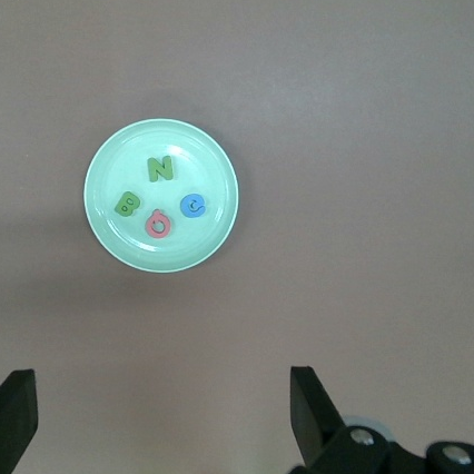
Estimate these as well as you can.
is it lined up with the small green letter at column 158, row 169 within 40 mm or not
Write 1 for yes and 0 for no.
0

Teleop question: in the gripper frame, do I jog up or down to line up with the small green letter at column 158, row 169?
Up.

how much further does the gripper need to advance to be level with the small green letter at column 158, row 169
Around 0.414 m.

